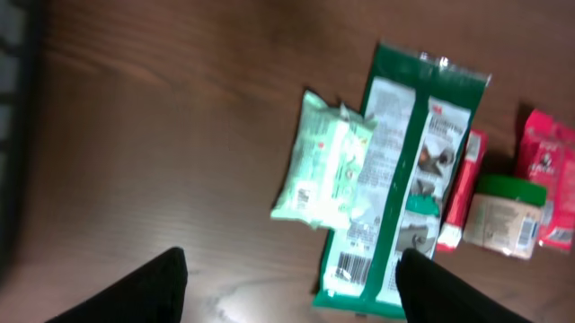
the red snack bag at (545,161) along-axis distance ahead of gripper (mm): 254
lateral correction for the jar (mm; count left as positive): -236
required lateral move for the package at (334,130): right
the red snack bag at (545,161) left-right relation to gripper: right
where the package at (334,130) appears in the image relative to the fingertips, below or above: above
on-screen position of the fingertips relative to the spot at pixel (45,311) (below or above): above
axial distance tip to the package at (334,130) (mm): 203
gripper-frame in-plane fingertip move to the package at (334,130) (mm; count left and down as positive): -44, 27
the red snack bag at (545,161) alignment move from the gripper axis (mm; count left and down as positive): -320, 87
